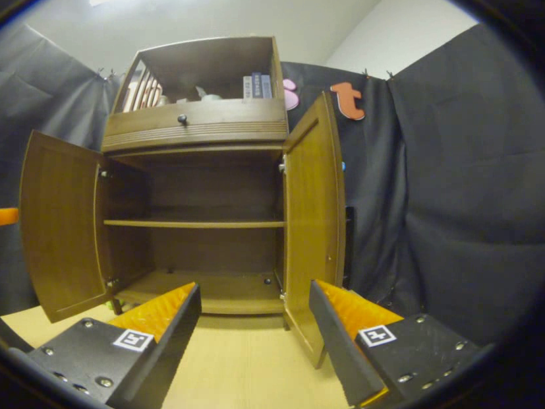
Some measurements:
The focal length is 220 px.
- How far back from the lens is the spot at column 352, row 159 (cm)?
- About 101.8cm
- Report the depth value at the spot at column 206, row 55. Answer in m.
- About 0.684m
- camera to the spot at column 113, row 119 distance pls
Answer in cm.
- About 46.6cm
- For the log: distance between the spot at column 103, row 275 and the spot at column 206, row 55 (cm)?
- About 105.7cm
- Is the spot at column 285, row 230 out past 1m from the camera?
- No
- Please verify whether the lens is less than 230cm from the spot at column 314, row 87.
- Yes
